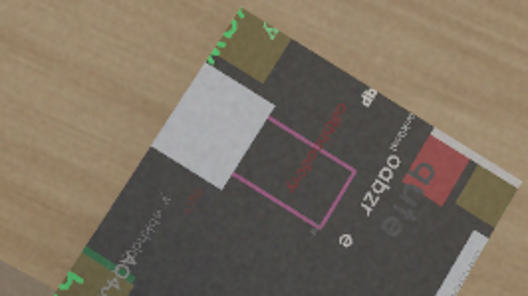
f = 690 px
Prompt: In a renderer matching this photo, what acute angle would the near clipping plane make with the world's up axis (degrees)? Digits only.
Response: 73

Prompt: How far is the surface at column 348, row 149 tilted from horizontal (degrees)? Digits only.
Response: 20

